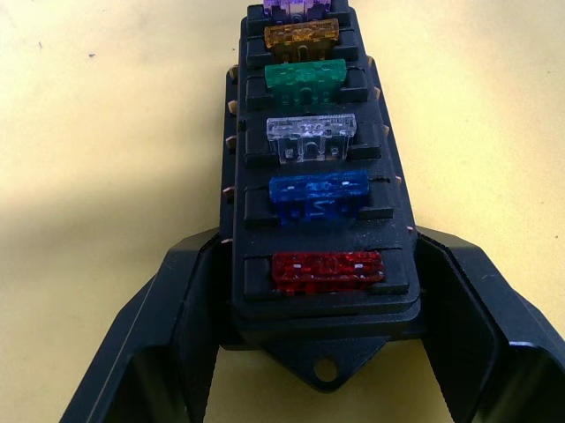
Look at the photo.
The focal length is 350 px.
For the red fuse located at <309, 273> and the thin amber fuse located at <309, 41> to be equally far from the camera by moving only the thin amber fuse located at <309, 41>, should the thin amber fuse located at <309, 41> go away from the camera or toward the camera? toward the camera
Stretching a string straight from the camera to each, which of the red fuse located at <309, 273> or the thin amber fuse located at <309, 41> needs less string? the red fuse
